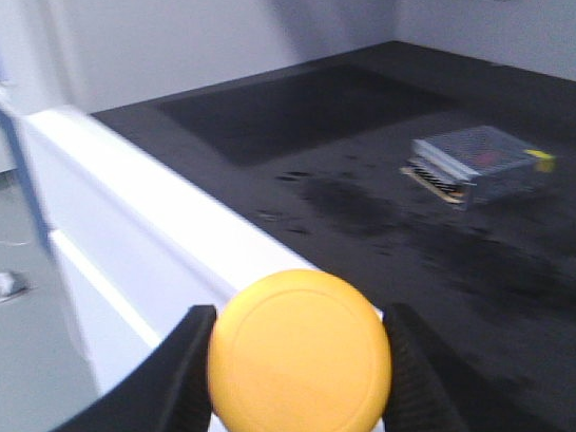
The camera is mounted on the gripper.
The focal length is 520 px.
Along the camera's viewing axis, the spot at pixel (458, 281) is 45 cm out.
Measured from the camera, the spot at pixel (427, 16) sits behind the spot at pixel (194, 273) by 64 cm.
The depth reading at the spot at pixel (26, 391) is 123 cm.
